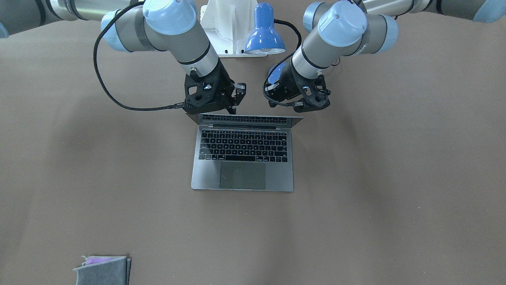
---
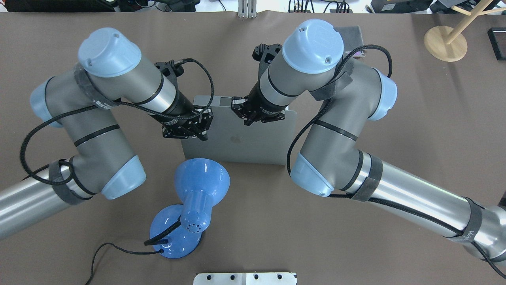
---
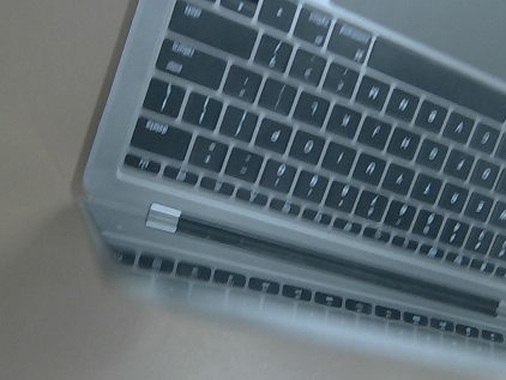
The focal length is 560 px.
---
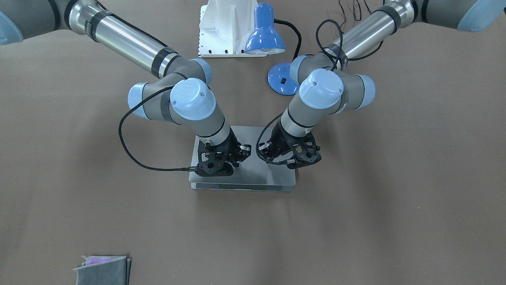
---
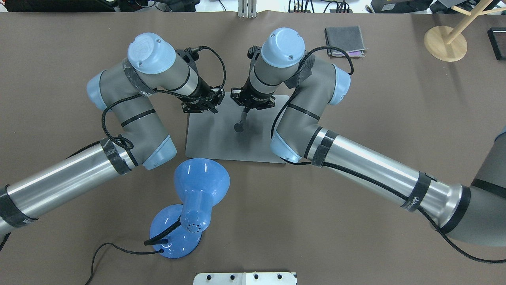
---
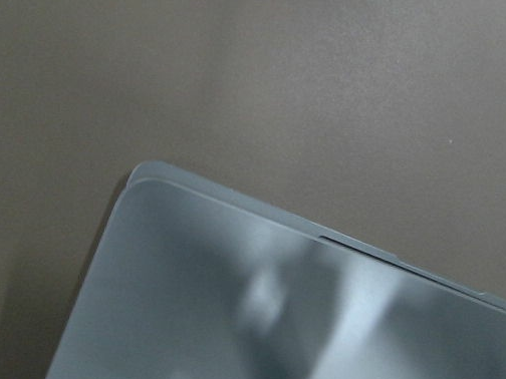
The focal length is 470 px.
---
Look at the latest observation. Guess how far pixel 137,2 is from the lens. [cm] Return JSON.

{"estimate_cm": 20.3}

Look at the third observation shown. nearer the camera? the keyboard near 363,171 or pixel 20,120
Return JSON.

{"estimate": "pixel 20,120"}

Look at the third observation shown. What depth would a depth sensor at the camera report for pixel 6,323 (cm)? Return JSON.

{"estimate_cm": 28.1}

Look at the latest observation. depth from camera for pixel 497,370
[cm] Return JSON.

{"estimate_cm": 23.7}

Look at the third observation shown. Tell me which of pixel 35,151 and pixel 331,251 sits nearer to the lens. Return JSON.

{"estimate": "pixel 35,151"}

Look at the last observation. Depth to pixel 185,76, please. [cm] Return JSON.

{"estimate_cm": 20.6}

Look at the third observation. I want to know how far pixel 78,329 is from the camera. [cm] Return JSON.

{"estimate_cm": 29.1}

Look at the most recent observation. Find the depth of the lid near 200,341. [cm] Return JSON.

{"estimate_cm": 19.7}

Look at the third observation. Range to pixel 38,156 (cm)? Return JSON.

{"estimate_cm": 26.6}

